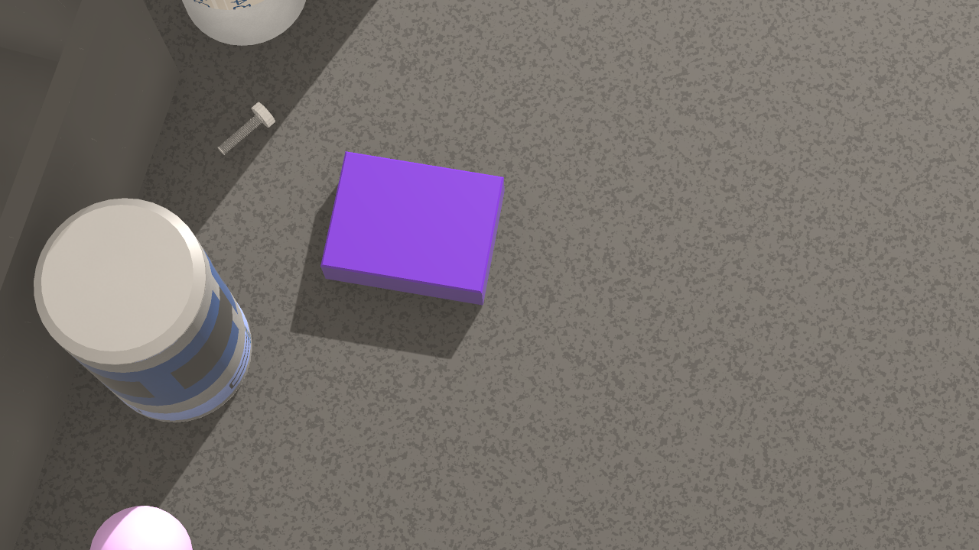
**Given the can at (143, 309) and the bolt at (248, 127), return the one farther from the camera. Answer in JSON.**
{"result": "bolt"}

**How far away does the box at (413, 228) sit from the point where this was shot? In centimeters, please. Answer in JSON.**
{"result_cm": 76.1}

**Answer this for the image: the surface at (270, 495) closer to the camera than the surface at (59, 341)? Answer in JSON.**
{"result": false}

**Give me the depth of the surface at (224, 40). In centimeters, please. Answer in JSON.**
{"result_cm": 80.7}

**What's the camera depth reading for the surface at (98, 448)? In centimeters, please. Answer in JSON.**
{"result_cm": 75.9}

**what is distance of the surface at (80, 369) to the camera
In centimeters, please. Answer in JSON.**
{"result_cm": 76.9}

